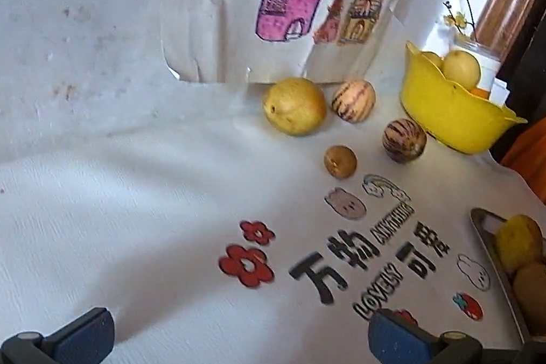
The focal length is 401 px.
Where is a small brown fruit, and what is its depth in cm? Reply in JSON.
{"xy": [340, 161], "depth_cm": 31.8}
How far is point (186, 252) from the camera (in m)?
0.208
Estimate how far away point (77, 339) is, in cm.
10.8
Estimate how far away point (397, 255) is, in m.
0.276
